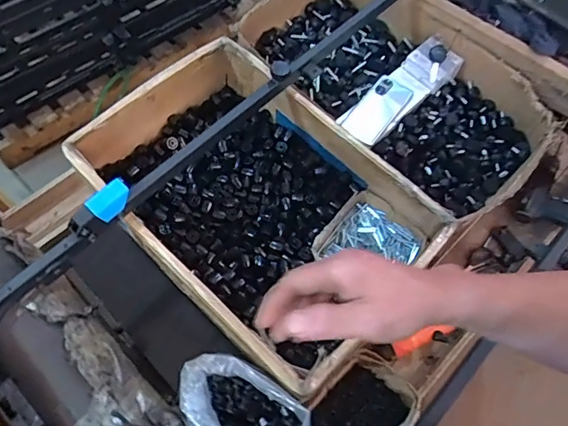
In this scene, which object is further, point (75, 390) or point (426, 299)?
point (75, 390)

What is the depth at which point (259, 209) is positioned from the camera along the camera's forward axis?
0.859 metres

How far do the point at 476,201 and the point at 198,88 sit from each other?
21.35 inches

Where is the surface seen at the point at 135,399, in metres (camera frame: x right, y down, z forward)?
(-0.182, 0.228, 0.612)

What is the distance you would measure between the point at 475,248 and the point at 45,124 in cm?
144.2

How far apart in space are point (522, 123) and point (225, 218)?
572 mm

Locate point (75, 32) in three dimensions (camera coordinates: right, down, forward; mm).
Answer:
(-767, -665, 1801)

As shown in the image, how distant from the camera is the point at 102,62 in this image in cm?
183.4

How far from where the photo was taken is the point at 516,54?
85.1 cm

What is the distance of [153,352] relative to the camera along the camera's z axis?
1.012 m

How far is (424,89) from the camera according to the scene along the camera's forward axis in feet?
3.051

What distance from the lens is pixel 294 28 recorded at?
3.455 feet

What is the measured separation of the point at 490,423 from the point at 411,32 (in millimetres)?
806

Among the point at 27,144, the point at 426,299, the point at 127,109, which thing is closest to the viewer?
the point at 426,299

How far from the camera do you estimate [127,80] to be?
1.763 m

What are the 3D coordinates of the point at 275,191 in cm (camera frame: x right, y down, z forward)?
(-1.4, -3.9, 87.0)

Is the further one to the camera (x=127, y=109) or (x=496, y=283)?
(x=127, y=109)

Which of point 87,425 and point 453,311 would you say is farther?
point 87,425

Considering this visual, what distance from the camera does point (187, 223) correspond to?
2.673 ft

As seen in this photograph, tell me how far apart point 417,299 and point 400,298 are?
0.047 feet

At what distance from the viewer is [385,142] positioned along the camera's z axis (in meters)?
0.901

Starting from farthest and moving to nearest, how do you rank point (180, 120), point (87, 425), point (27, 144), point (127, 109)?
point (27, 144) > point (180, 120) > point (127, 109) > point (87, 425)

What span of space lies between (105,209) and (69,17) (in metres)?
1.523
